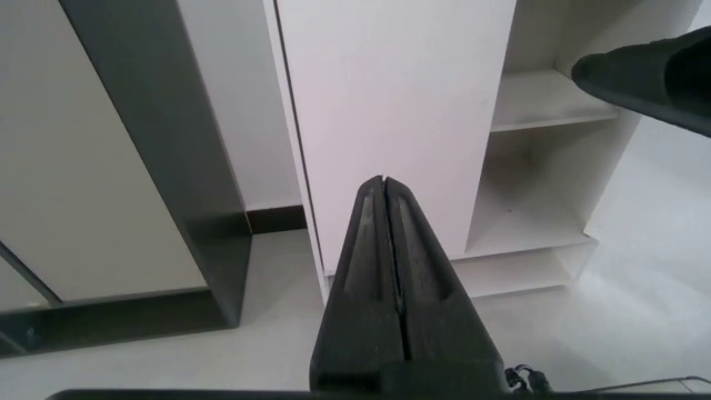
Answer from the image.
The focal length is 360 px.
The actual distance between pixel (143,125) and pixel (658,33) is close to 671 mm.
The distance from the camera to pixel (138,92) comes out to 437 mm.
Comparing how far pixel (70,340) and pixel (341,57) are from the camera, the farther is pixel (70,340).
